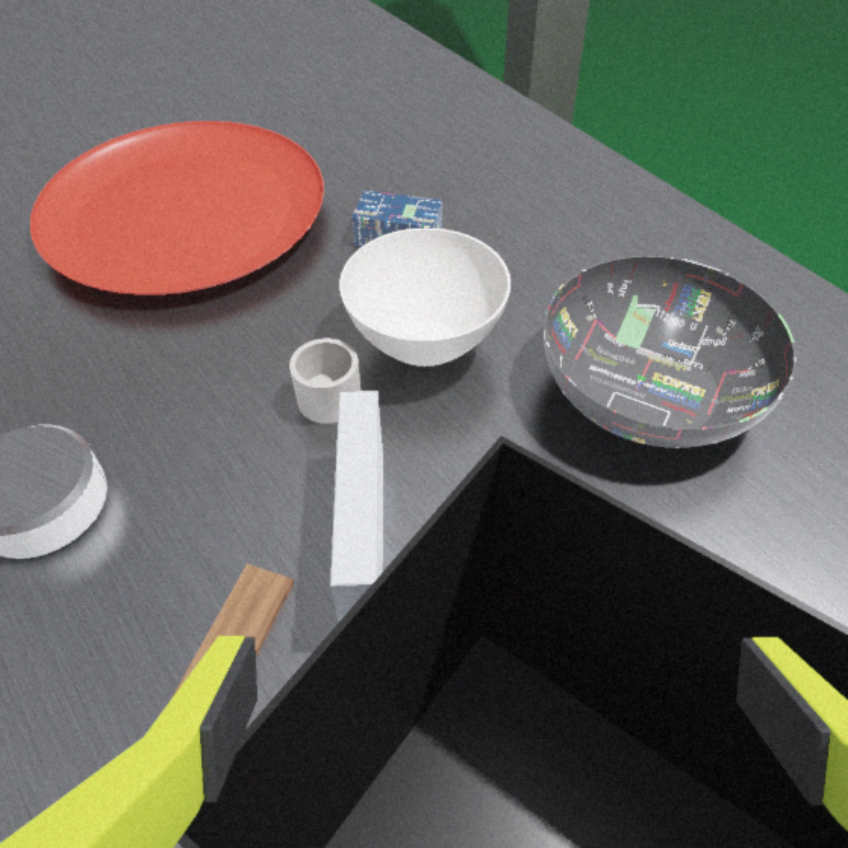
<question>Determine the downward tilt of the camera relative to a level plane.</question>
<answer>about 51°</answer>
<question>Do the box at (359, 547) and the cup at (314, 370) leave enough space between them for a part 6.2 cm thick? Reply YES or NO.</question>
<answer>NO</answer>
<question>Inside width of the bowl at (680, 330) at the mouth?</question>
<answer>about 16.3 cm</answer>
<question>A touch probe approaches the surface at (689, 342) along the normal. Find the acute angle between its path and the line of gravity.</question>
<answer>about 34°</answer>
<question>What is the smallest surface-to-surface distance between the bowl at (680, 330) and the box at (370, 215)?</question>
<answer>about 13.8 cm</answer>
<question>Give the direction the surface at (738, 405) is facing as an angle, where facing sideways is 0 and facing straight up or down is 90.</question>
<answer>about 50°</answer>
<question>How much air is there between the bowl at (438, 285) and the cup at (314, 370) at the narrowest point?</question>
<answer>about 1.2 cm</answer>
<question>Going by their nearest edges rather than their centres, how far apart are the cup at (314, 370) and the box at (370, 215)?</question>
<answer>about 15.0 cm</answer>
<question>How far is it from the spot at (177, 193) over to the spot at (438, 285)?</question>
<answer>about 28.8 cm</answer>
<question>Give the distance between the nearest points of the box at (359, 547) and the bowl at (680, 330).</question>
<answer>about 12.0 cm</answer>
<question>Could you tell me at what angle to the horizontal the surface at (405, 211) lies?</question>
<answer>about 0°</answer>
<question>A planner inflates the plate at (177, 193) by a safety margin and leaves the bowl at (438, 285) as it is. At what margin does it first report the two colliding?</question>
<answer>about 9.5 cm</answer>
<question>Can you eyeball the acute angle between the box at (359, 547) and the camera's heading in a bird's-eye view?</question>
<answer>about 1°</answer>
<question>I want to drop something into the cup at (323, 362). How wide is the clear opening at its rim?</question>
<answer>about 3.9 cm</answer>
